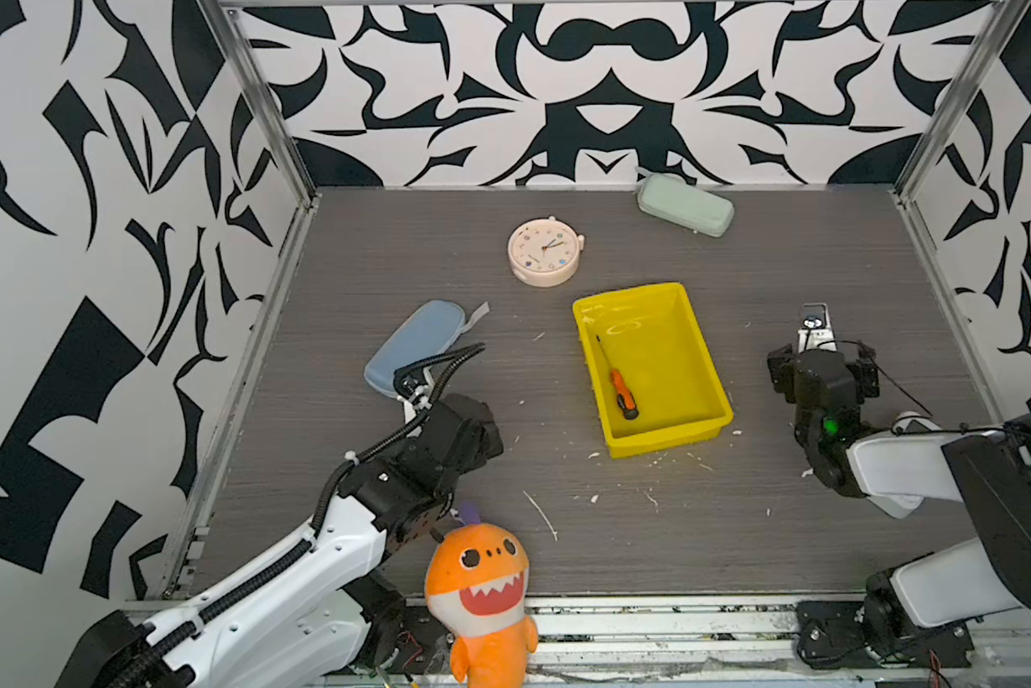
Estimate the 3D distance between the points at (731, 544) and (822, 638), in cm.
14.0
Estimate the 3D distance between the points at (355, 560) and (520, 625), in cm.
26.4
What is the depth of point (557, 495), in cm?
86.6
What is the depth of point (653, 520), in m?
0.847
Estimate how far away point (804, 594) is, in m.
0.790
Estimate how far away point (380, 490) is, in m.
0.609
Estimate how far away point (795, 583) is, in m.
0.798
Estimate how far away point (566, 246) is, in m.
1.111
